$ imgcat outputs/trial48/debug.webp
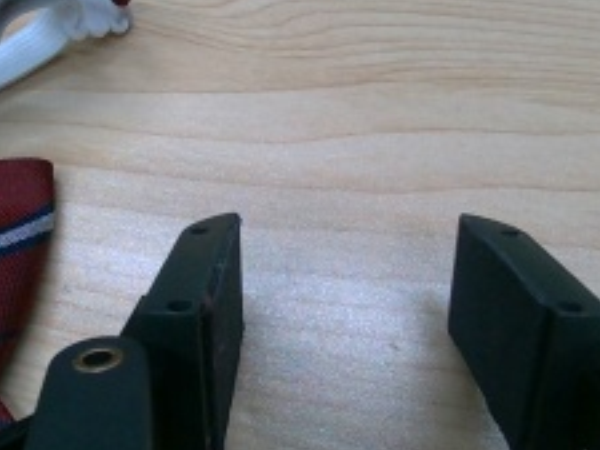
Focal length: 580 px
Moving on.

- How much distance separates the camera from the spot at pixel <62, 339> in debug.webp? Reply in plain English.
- The picture puts the spot at pixel <62, 339> in debug.webp at a depth of 4.2 in.
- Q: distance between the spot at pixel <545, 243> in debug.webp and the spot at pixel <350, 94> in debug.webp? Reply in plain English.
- Measured in 3D, the distance from the spot at pixel <545, 243> in debug.webp to the spot at pixel <350, 94> in debug.webp is 2.2 in.
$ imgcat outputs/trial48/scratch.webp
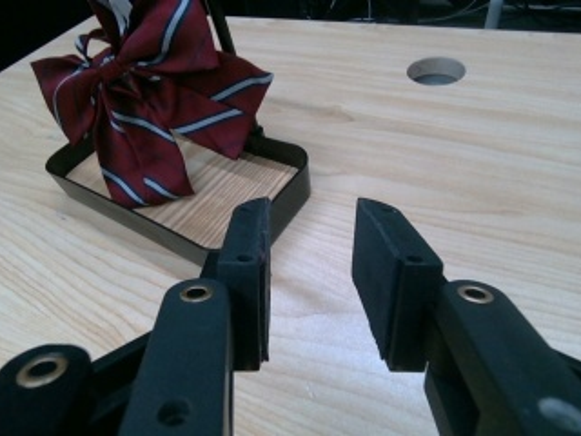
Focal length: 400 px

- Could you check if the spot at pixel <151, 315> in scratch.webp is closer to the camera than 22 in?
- Yes.
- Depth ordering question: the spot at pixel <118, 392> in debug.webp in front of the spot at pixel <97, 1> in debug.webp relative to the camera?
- Yes.
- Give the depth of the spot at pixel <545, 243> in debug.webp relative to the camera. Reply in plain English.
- From the look of it, the spot at pixel <545, 243> in debug.webp is 4.7 in from the camera.
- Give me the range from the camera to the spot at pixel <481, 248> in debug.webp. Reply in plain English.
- The range from the camera to the spot at pixel <481, 248> in debug.webp is 3.4 in.
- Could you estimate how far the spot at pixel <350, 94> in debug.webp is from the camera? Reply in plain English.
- The camera is separated from the spot at pixel <350, 94> in debug.webp by 5.5 in.
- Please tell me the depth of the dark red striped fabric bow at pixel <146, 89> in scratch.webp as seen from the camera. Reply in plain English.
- The range from the camera to the dark red striped fabric bow at pixel <146, 89> in scratch.webp is 9.3 in.
